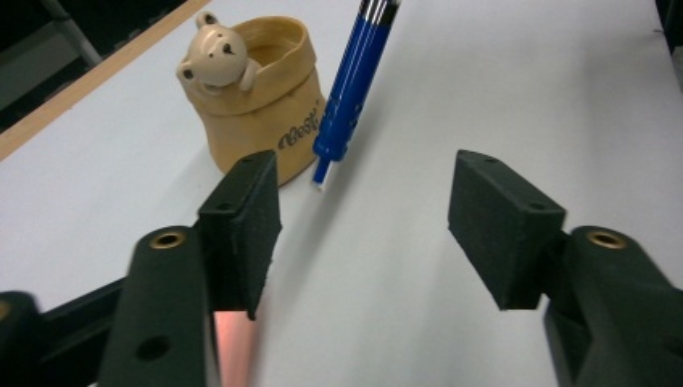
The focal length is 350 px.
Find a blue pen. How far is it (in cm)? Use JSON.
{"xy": [372, 20], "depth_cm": 16.4}
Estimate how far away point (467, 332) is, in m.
0.155
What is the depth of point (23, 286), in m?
0.216
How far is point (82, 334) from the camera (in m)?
0.068
